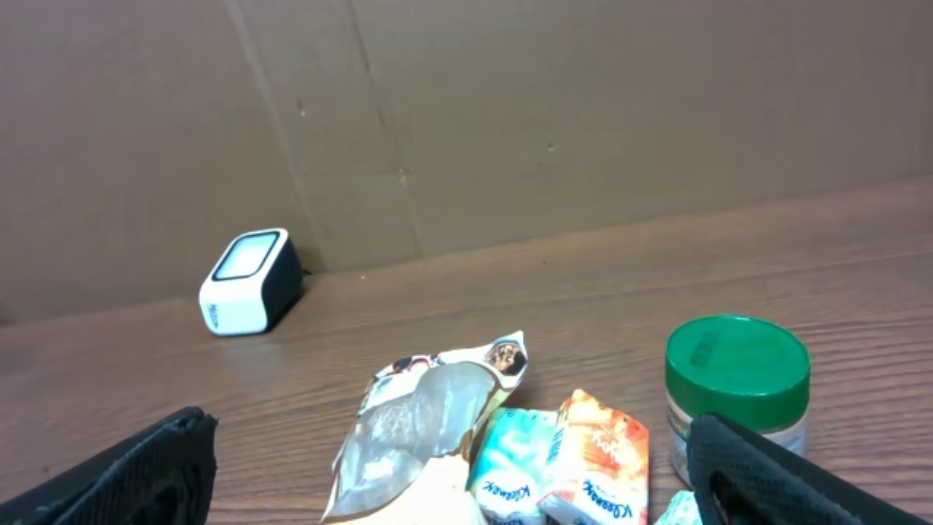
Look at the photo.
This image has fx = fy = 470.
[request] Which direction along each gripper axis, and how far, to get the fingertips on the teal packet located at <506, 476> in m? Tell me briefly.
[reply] 0.025 m right, 0.158 m down and 0.127 m forward, gripper frame.
